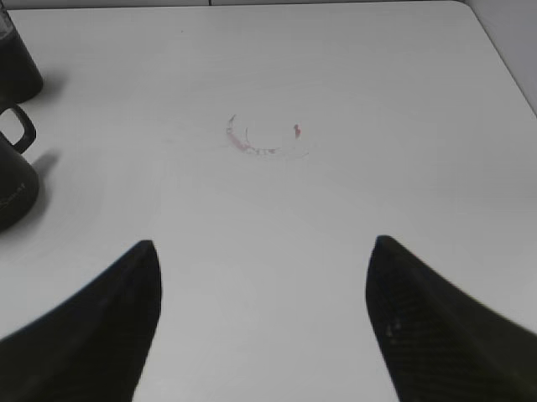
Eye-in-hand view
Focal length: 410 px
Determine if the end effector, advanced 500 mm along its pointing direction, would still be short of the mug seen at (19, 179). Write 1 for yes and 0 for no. 0
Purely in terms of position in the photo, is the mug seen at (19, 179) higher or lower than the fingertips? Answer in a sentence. In the photo, the mug seen at (19, 179) appears higher than the fingertips.
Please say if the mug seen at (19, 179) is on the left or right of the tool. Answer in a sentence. That's left.
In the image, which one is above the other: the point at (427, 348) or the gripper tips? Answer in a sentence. In the image, the gripper tips are above the point at (427, 348).
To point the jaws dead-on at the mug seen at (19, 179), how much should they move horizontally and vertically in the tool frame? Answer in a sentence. It's 217 mm left and 76 mm down.
